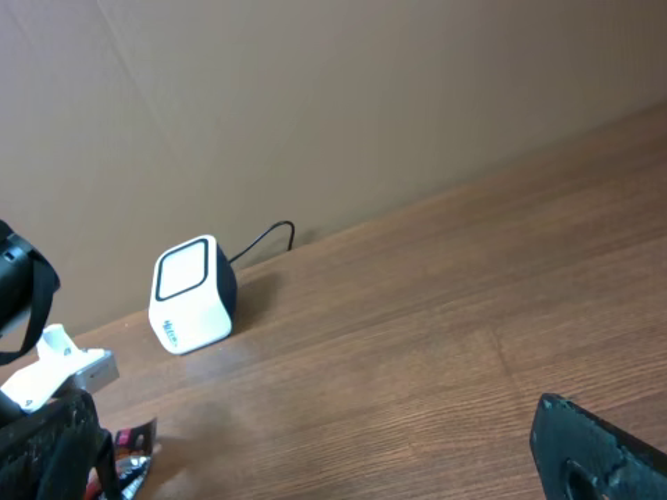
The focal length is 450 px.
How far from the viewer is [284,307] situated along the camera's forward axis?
1.700 ft

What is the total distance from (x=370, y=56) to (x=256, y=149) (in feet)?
0.62

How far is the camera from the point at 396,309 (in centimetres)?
43.0

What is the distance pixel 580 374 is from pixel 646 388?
0.116 feet

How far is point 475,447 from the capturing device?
277 millimetres

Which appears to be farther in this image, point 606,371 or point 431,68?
point 431,68

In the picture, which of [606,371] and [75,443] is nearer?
[75,443]

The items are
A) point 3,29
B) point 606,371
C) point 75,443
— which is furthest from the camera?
point 3,29

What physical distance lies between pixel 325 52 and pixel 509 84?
23.3cm

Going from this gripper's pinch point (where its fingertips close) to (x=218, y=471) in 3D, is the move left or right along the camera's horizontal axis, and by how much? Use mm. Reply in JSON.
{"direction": "left", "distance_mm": 84}

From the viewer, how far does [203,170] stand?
0.62 m

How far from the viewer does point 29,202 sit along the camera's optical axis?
63.0cm

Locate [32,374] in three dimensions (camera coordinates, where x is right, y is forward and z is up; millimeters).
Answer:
(-240, 347, -99)

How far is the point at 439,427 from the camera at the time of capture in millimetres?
300

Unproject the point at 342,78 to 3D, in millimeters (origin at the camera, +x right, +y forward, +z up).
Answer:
(11, 566, 216)

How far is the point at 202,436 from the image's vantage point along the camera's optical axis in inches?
15.11

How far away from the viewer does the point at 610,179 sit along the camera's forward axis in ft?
1.54

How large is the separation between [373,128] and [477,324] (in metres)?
0.32

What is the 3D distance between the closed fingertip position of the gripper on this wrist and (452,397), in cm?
24.6

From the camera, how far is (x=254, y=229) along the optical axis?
2.158 ft

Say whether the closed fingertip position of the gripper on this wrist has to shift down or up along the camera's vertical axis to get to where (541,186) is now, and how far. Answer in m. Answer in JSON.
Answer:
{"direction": "up", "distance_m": 0.106}

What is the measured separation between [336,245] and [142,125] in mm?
303

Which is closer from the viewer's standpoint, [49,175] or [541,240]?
[541,240]

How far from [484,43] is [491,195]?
0.18 meters

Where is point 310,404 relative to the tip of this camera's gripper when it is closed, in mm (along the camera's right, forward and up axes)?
(-15, 270, -91)

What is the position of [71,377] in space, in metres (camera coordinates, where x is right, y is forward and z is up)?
(-0.200, 0.335, -0.097)

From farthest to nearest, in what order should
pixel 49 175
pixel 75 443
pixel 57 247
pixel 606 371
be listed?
pixel 57 247 > pixel 49 175 > pixel 606 371 > pixel 75 443
